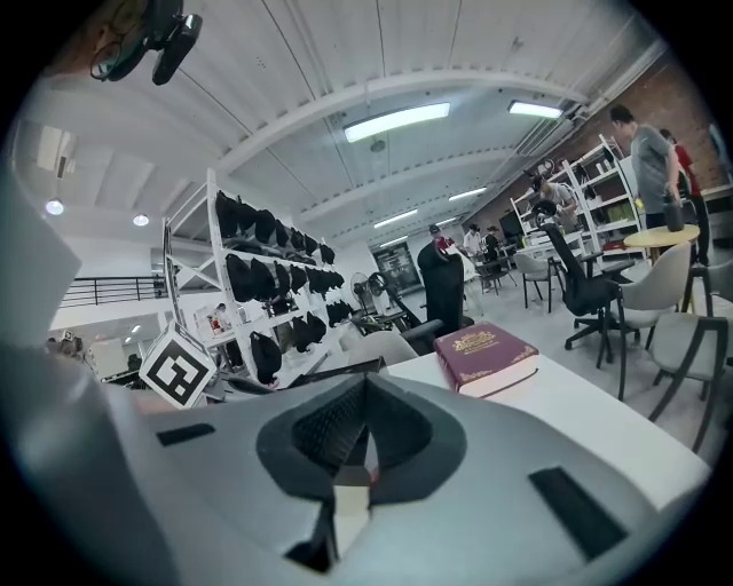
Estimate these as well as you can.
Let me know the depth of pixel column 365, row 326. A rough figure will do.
222 centimeters
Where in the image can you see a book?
column 485, row 357
